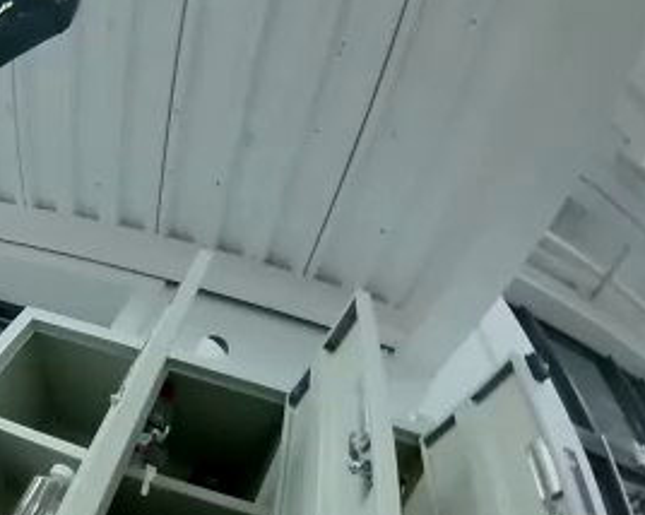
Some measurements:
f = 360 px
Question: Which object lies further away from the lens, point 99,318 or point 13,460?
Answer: Point 99,318.

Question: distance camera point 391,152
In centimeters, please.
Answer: 156 centimeters.

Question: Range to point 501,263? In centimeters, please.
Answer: 147 centimeters.

